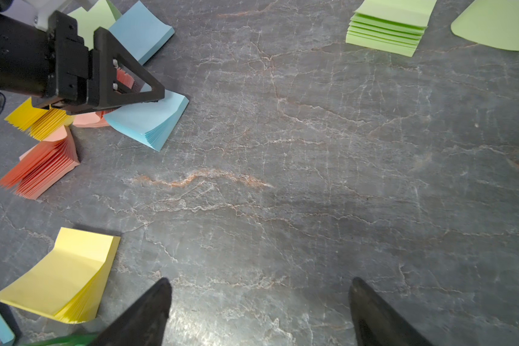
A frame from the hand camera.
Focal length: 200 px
As shown by the wrist cam, the gripper reaches the thin green page at (494, 21) in aim by moving up.
To line up with the thin green page at (494, 21), the gripper must shift right.
Along the tool axis, the thin green page at (494, 21) sits beyond the tool tip by 0.208 metres.
